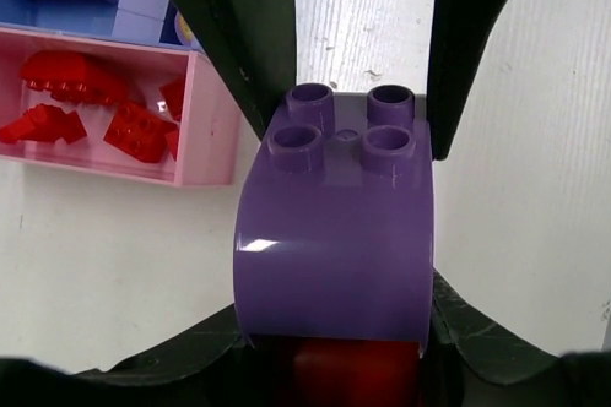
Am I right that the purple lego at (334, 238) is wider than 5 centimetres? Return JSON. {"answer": false}
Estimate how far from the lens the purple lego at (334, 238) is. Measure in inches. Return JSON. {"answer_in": 2.9}
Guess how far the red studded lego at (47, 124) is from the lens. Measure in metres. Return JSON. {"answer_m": 0.304}
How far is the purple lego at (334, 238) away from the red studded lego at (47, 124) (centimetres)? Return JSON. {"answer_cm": 31.3}
